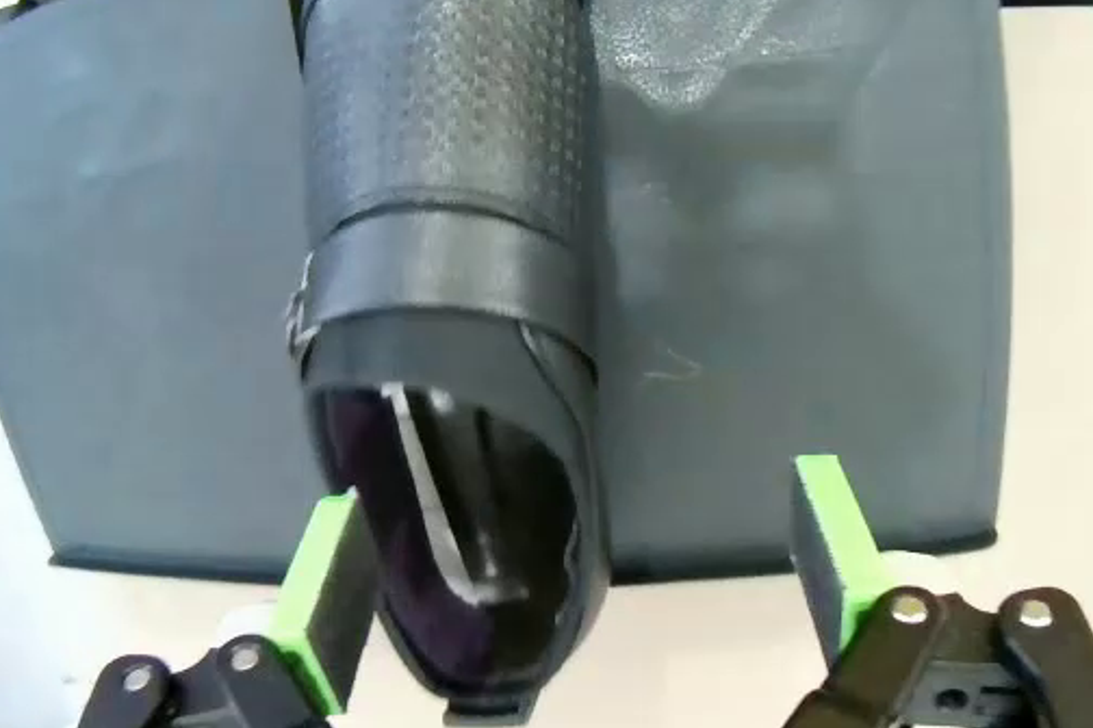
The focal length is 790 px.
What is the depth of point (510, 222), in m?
0.174
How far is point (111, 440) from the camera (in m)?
0.299
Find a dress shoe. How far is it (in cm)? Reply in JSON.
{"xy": [445, 154], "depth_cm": 17.5}
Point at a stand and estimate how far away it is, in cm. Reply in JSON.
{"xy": [805, 178], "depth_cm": 23.2}
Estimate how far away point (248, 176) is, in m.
0.256
